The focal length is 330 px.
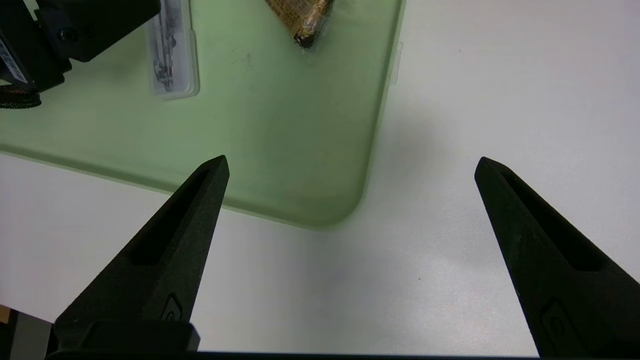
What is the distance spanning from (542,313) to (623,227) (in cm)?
18.3

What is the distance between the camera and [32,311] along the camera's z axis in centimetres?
29.6

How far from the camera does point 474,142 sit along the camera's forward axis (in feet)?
0.711

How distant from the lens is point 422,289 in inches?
8.83

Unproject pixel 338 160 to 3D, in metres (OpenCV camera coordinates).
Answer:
(0.011, -0.016, 0.235)

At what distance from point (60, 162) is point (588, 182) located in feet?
1.347

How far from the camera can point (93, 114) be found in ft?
0.912

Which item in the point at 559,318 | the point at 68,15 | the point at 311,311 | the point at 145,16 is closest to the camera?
the point at 559,318

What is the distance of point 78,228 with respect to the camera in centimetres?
28.4

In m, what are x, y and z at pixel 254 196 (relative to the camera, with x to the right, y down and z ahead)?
(-0.052, 0.011, 0.248)

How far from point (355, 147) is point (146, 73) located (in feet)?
0.606

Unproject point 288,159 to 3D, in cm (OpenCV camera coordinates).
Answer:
(-2.6, -1.7, 24.2)

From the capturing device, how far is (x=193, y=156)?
25.8 centimetres

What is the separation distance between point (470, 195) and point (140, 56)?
0.279 meters

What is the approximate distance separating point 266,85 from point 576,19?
0.210m

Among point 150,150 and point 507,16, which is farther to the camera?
point 150,150

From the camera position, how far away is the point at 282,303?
0.246 m

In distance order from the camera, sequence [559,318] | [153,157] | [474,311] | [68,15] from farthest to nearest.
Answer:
[153,157] > [474,311] > [68,15] > [559,318]

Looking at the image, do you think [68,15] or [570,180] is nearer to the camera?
[68,15]

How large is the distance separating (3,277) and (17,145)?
12.6 centimetres

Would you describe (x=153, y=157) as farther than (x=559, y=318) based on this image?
Yes

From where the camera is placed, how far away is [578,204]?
20.4 centimetres

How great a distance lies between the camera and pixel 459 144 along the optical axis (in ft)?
0.717
